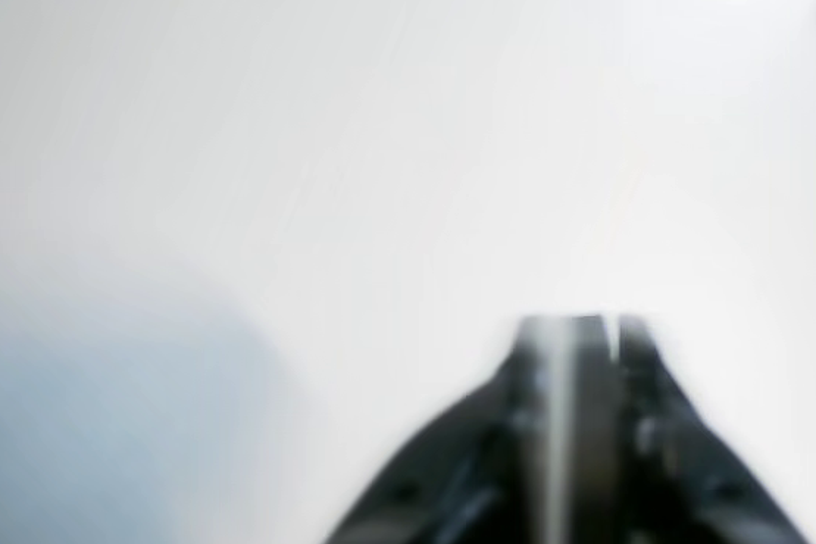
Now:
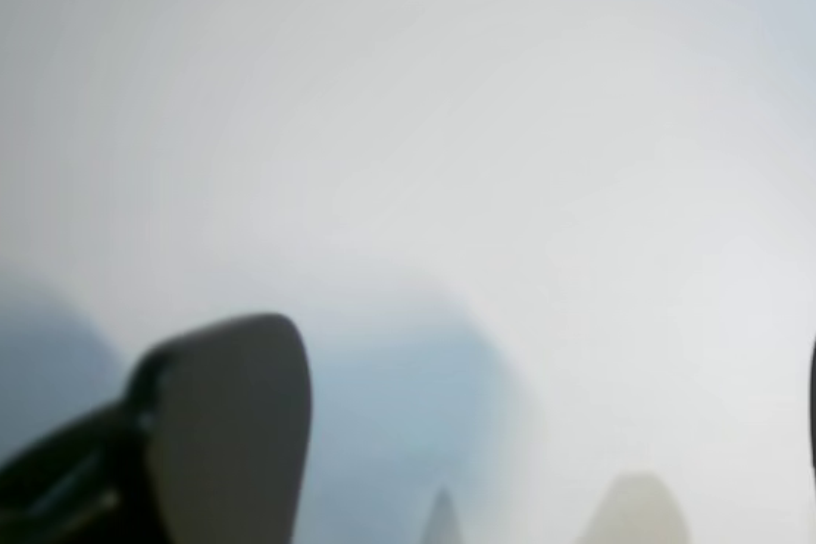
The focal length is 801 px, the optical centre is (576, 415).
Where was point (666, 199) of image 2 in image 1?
[297, 415]
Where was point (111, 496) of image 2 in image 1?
on the gripper
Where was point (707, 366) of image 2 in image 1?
out of view
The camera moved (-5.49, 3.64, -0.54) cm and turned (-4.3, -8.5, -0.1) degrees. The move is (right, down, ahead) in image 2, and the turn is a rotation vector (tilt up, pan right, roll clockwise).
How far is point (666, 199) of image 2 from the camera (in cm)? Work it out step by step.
Same point in image 1: (297, 415)
Lens distortion: small
With the camera's turn undone = (297, 415) rotated by (4.3, 8.5, 0.1) degrees = (424, 355)
Parallax in x = 424 - 666 = -242 px
Pixels from centre = 424 - 576 = -152 px
Depth = (focal length * move right - pixels from centre * move ahead) / parallax = (801 * (-5.49) - (-152) * (-0.54)) / (-242) = (-4397.49 - 82.08) / (-242) = -4479.57 / (-242) = 18.5 cm
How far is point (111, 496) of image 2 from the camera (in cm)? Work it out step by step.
Same point in image 1: it moves with the camera, so can't triangulate
Depth: about 6.9 cm
